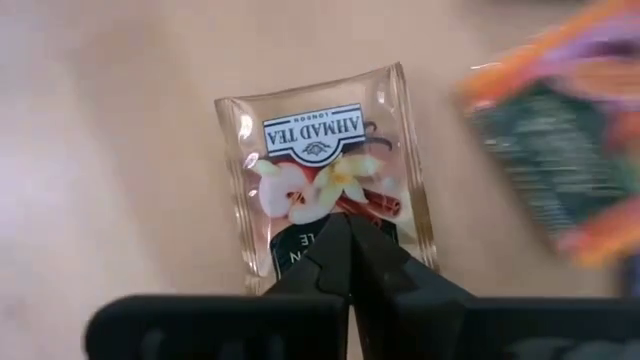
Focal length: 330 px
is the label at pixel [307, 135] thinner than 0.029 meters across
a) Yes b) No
a) Yes
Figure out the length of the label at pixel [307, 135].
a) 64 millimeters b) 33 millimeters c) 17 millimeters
b) 33 millimeters
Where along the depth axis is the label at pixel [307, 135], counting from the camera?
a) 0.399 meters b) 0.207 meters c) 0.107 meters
c) 0.107 meters
